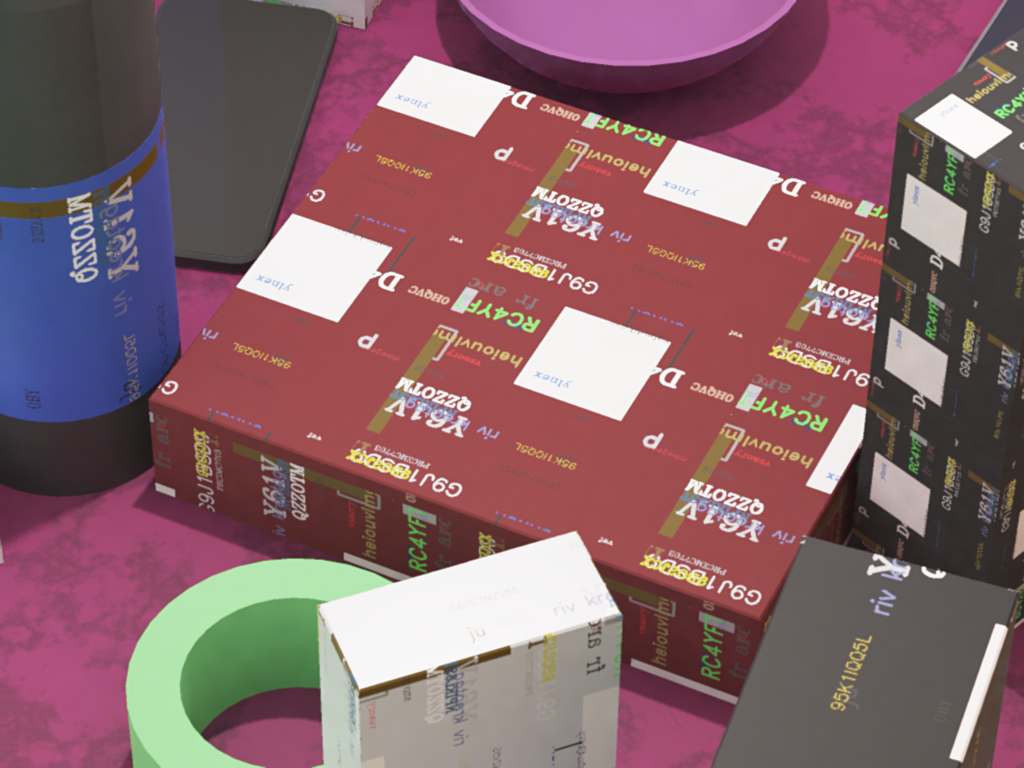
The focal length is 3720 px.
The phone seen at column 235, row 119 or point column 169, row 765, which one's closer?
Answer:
Of the phone seen at column 235, row 119 and point column 169, row 765, the one nearer the lens is point column 169, row 765.
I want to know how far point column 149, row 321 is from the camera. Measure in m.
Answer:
Seen from the camera, point column 149, row 321 lies at a depth of 1.35 m.
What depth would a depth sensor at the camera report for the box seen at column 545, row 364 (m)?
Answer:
The scene depth at the box seen at column 545, row 364 is 1.37 m.
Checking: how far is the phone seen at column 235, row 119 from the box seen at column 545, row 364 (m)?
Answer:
The phone seen at column 235, row 119 and the box seen at column 545, row 364 sit about 0.22 m from each other.
